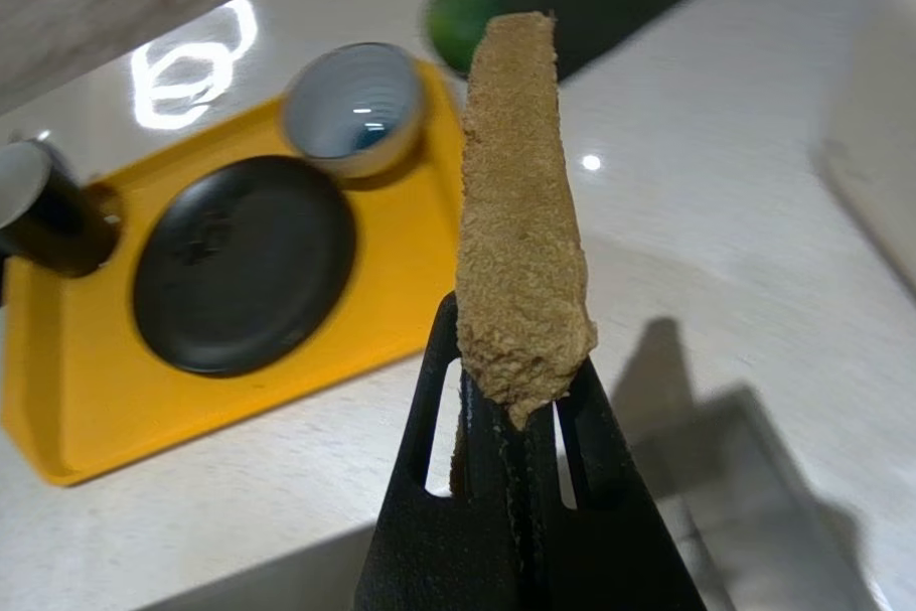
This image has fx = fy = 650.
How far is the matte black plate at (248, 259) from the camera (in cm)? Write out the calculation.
Physical span ≈ 19.4 cm
Opposite edges: (183, 368), (306, 164)
Span in the image = √((306 − 183)² + (368 − 164)²) = 238 px
Distance = focal length × physical span ÷ span in the image = 650 × 19.4 ÷ 238 = 53.0 cm
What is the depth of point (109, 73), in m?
0.693
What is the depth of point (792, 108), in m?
0.458
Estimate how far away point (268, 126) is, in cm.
59.3
